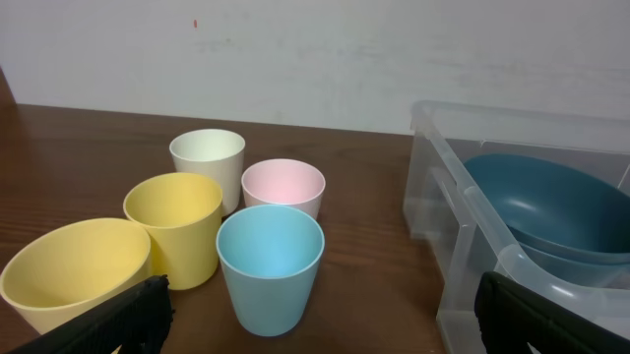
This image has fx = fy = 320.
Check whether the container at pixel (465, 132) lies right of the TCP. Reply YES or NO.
YES

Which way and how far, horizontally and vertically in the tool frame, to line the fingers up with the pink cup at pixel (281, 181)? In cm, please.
4.2 cm to the left and 9.4 cm down

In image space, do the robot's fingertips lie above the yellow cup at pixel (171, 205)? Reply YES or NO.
NO

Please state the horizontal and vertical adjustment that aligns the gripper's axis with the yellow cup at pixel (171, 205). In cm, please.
14.3 cm to the left and 9.0 cm down

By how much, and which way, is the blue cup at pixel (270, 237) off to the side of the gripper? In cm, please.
4.1 cm to the left

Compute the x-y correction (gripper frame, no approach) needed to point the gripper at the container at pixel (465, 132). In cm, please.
17.0 cm to the right and 4.2 cm down

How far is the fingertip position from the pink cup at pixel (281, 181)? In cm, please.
Roughly 27.8 cm

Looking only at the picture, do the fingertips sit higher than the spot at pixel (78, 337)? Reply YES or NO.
YES

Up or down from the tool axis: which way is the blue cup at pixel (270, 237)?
Down

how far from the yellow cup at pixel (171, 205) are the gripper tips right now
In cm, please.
Roughly 26.1 cm

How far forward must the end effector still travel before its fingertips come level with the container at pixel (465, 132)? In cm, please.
Roughly 28.4 cm

